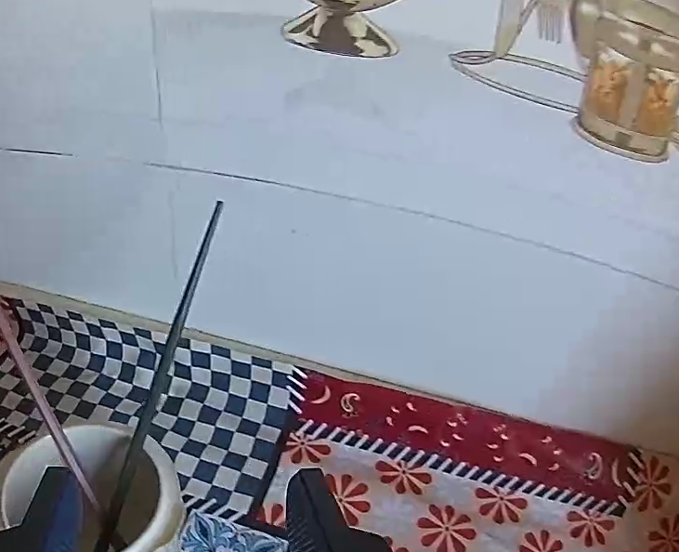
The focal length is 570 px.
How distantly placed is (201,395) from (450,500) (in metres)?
0.192

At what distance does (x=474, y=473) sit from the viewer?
372mm

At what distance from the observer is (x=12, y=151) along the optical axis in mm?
337

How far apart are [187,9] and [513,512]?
36.4 centimetres

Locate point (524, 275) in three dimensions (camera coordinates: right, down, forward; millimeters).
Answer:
(105, -2, 311)

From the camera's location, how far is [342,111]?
283 millimetres

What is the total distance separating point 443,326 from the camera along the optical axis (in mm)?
345

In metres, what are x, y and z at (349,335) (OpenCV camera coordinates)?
(0.007, 0.037, 0.366)

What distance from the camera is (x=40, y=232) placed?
0.376 meters

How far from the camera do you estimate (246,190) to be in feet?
1.057

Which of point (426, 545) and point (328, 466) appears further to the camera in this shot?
point (328, 466)

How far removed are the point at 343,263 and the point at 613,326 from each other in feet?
0.551

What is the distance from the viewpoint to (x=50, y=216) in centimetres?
36.4

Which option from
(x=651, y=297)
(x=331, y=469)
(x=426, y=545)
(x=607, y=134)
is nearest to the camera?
(x=607, y=134)

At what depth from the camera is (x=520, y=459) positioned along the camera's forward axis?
1.191 feet

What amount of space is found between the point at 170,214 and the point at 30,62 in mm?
131

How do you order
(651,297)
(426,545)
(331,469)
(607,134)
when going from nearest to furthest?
1. (607,134)
2. (651,297)
3. (426,545)
4. (331,469)

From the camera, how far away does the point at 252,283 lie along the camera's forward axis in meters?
0.361

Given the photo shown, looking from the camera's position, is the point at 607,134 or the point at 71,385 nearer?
the point at 607,134

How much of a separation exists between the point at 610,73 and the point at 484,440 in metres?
0.239

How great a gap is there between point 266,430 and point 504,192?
22.3 centimetres

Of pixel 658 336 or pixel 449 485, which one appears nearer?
pixel 658 336

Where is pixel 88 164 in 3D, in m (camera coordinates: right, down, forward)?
(-0.154, -0.073, 0.333)
